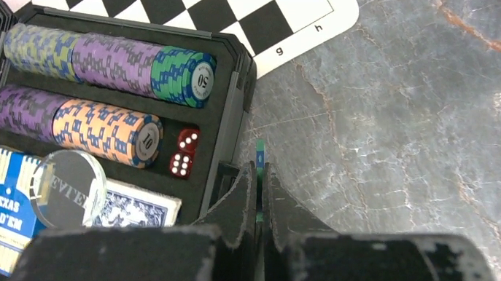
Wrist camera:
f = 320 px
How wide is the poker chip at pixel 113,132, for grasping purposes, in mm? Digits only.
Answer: 37
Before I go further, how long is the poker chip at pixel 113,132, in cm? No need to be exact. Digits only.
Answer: 8
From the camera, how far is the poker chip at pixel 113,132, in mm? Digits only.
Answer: 214
